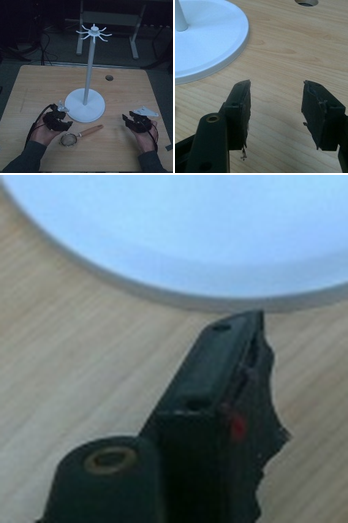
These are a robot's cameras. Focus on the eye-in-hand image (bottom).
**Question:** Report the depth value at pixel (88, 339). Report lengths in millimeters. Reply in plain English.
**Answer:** In this image, the depth of pixel (88, 339) is roughly 210 millimeters.

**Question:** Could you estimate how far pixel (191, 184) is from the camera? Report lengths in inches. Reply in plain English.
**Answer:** In this image, the depth of pixel (191, 184) is roughly 8 inches.

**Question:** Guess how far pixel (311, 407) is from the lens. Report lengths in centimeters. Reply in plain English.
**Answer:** From where the picture was taken, pixel (311, 407) is about 18 centimeters away.

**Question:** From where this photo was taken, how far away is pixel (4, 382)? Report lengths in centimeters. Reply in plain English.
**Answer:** The range from the camera to pixel (4, 382) is 21 centimeters.

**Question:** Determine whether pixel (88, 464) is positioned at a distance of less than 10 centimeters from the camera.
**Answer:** yes

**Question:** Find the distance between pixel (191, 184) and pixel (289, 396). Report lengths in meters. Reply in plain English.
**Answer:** The distance from pixel (191, 184) to pixel (289, 396) is 0.08 meters.

